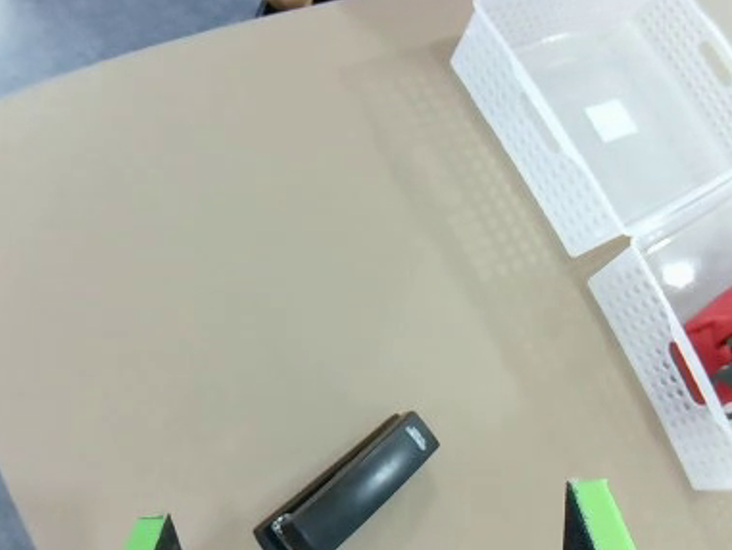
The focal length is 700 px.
[request] Does the stapler at 348,489 lie beyond 90 centimeters of the camera? Reply YES or NO.
[reply] NO
[request] How far away from the viewer does pixel 29,135 sit (cm)? Roughly is fine.
[reply] 43 centimeters
[request] If I'm looking through this camera, how far away is pixel 387,75 (cm)? Roughly is fine.
[reply] 55 centimeters
[request] Which is farther away in this picture, pixel 471,289 or pixel 573,118?
[reply] pixel 573,118
[request] From the camera, how far is pixel 308,385 (cm)? Roughly is fine.
[reply] 44 centimeters
[request] Let me know the depth of pixel 400,141. (in cm) Roughly is fine.
[reply] 53 centimeters
